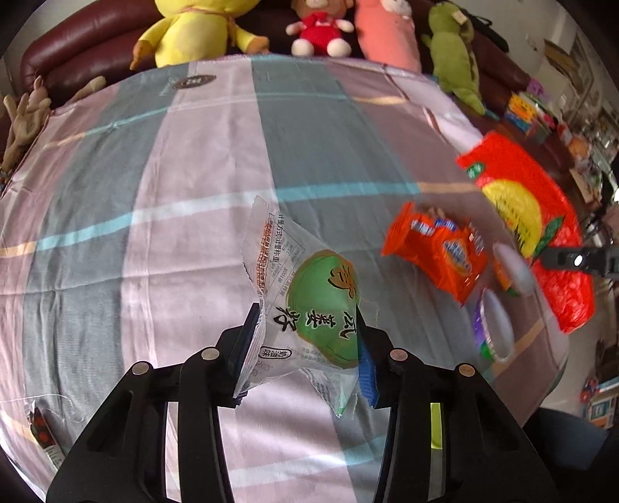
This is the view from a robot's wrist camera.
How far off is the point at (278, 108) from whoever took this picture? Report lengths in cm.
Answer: 28.0 centimetres
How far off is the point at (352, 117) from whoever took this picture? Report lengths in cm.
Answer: 29.2 centimetres
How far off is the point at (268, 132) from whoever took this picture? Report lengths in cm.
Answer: 24.8 centimetres
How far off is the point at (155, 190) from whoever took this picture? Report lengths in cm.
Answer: 18.9 centimetres
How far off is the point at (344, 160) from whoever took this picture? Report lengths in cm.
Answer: 23.8 centimetres
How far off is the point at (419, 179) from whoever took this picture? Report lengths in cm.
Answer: 24.7 centimetres
